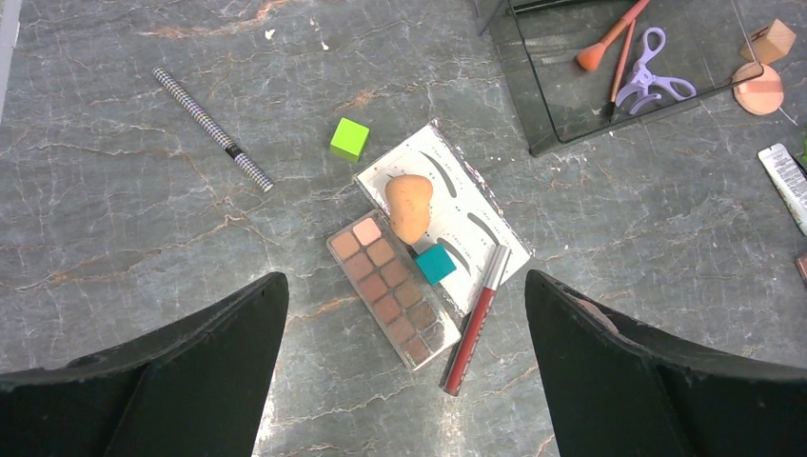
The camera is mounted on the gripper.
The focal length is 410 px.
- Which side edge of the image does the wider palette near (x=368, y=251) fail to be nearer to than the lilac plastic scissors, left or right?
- Right.
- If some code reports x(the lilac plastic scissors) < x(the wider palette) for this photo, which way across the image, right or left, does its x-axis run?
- Left.
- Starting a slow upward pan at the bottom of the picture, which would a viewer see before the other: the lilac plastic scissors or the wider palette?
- The wider palette.
